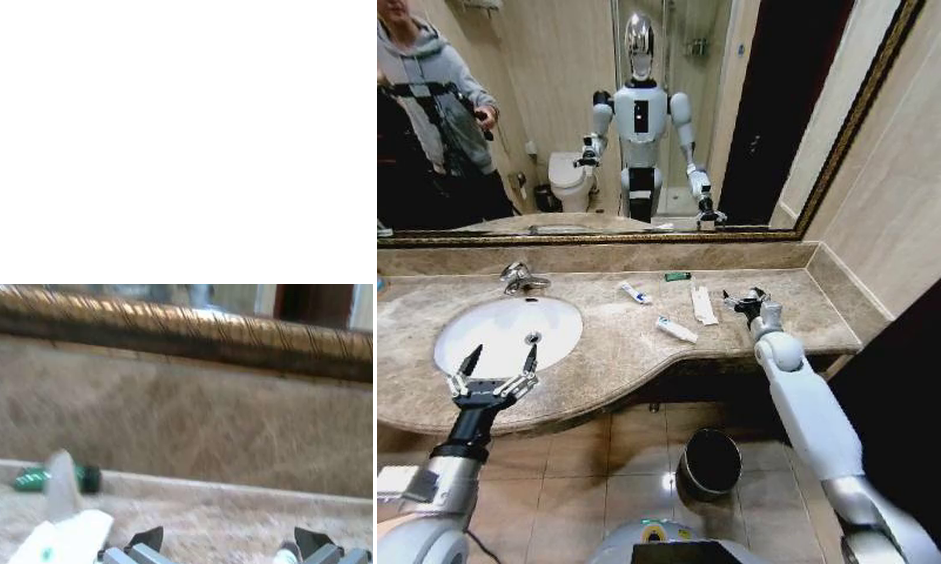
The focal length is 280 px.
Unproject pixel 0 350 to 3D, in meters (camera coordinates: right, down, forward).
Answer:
(-0.232, -0.068, 0.375)

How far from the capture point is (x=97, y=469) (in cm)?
35.6

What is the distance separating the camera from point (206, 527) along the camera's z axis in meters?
0.32

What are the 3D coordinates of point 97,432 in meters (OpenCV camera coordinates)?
(-0.120, 0.009, 0.388)

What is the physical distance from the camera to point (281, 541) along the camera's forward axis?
302mm

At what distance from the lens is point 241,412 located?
14.23 inches

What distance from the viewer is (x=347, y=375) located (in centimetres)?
34.5

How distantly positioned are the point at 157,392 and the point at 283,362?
16.4 cm

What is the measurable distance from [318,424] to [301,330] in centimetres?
9.9

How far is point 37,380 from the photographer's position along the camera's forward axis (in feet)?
1.24

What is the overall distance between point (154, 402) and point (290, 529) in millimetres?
210

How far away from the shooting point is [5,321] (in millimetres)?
361

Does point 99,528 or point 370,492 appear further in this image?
point 370,492

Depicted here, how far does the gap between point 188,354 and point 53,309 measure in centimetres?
16.2

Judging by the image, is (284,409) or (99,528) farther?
(284,409)

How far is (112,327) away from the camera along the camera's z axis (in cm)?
34.8

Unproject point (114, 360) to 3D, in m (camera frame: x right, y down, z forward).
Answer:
(-0.090, -0.060, 0.363)

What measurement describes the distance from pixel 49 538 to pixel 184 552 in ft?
0.41

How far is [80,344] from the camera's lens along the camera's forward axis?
36.3cm

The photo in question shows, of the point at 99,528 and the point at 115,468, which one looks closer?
the point at 99,528

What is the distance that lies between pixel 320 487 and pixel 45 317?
0.40 m
